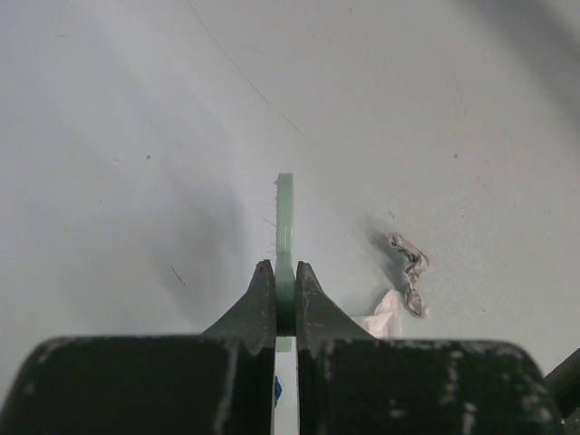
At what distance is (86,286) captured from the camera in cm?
36.1

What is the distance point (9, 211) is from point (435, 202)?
1.502 ft

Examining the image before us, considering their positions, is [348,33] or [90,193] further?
[348,33]

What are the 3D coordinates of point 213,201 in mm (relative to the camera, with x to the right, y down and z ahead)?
(-86, -20, 381)

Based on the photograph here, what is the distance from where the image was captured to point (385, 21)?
1.391ft

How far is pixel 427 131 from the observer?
408 mm

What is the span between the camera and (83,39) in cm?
39.6

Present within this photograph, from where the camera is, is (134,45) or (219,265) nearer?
(219,265)

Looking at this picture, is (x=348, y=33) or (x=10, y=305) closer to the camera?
(x=10, y=305)

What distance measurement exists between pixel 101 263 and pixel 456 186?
1.296ft

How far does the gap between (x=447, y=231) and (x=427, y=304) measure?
8.4 centimetres

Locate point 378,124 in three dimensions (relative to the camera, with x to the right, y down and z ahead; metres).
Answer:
(0.098, -0.110, 0.406)

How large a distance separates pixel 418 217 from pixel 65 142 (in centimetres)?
39.4

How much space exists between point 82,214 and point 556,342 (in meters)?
0.530

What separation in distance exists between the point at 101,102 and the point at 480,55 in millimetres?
446

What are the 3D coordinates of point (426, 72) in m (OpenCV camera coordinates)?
(0.159, -0.175, 0.418)

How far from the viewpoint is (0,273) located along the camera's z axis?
35.7cm

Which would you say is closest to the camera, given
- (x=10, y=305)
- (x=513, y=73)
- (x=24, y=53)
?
(x=10, y=305)

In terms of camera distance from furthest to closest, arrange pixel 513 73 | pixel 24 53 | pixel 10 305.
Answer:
1. pixel 513 73
2. pixel 24 53
3. pixel 10 305

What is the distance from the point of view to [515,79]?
1.393 ft

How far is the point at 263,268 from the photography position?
139mm

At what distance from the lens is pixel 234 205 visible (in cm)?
38.2

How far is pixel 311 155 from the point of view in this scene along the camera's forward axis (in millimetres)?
396
